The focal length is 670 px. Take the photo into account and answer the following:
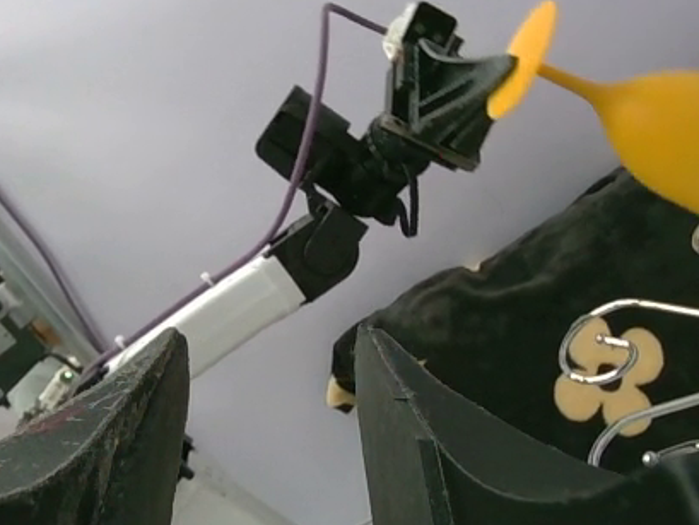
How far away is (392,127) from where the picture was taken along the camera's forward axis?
0.480 meters

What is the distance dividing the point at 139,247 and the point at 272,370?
9.70 inches

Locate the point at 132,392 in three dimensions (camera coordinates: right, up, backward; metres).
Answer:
(-0.033, -0.020, -0.100)

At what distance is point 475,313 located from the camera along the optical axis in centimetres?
71.6

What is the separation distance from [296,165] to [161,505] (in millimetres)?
455

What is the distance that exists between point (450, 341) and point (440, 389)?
62.1 centimetres

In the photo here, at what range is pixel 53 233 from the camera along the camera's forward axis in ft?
2.909

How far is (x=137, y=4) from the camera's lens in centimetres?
77.9

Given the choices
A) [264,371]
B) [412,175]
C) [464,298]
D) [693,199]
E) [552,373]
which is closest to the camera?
[693,199]

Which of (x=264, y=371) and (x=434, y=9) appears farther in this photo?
(x=264, y=371)

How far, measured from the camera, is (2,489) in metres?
0.060

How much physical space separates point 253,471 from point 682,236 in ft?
2.138

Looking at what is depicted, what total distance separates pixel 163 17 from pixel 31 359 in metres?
0.522

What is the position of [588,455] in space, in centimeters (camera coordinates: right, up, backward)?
(21.8, -17.7, -63.8)

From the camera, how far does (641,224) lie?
25.26 inches

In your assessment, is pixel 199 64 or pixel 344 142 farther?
pixel 199 64

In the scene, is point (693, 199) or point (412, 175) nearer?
point (693, 199)

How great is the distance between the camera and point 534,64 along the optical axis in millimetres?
389

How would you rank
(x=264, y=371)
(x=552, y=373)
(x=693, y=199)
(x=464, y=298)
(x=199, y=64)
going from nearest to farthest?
(x=693, y=199) < (x=552, y=373) < (x=464, y=298) < (x=199, y=64) < (x=264, y=371)

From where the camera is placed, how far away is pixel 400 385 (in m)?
0.107

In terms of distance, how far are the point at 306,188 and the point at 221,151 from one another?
293mm

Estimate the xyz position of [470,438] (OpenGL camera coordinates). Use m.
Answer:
(0.015, -0.022, -0.087)

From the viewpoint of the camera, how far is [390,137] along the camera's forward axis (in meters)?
0.488
